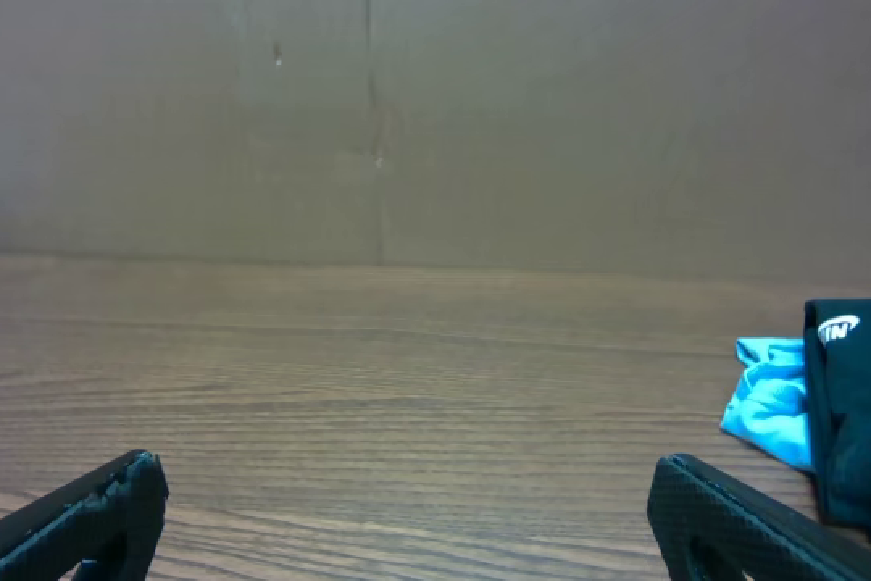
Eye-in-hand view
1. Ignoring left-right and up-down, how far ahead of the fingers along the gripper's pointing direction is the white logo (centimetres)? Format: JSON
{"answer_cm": 24}
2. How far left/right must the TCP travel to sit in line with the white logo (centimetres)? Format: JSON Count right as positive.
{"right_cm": 29}
